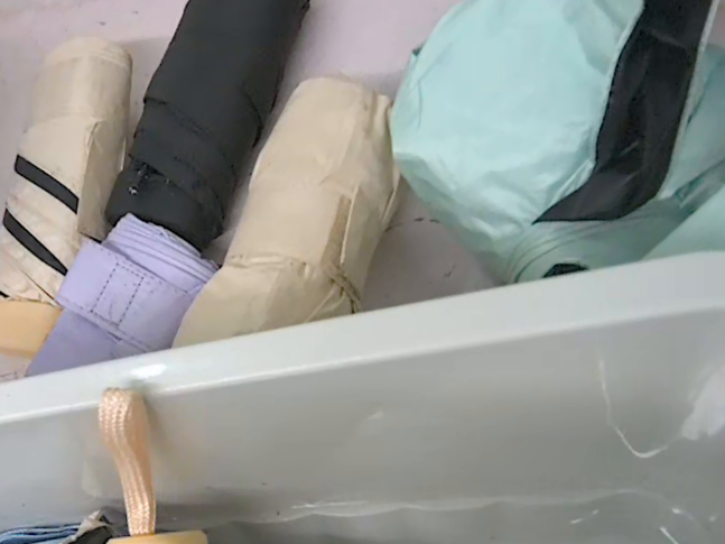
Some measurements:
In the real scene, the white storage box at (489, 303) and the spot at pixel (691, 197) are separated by 5.6 inches, point to point.
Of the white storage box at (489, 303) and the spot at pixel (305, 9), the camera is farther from the spot at pixel (305, 9).
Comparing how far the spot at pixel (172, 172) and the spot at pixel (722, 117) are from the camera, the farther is the spot at pixel (172, 172).
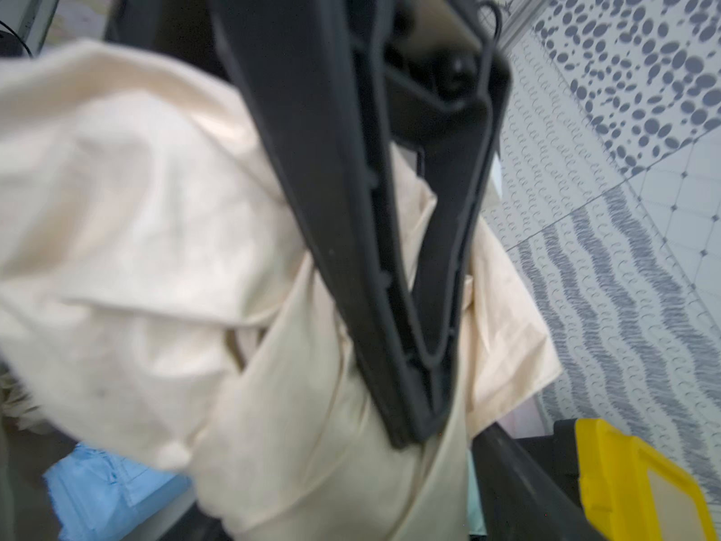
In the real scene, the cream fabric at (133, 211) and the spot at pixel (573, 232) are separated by 25.2 inches, point to point.
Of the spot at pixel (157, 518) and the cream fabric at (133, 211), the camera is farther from the spot at pixel (157, 518).
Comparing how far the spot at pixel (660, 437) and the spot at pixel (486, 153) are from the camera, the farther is the spot at pixel (660, 437).
